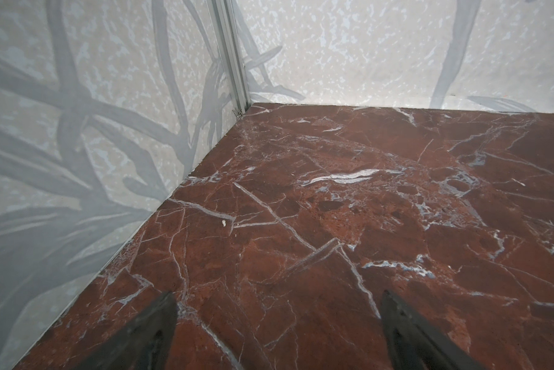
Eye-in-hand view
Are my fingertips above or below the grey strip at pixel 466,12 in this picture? Below
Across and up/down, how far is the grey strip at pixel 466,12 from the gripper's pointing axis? Right 27.3 cm; up 16.0 cm
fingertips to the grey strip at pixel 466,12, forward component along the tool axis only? ~30.1 cm
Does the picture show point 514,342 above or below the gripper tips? Below
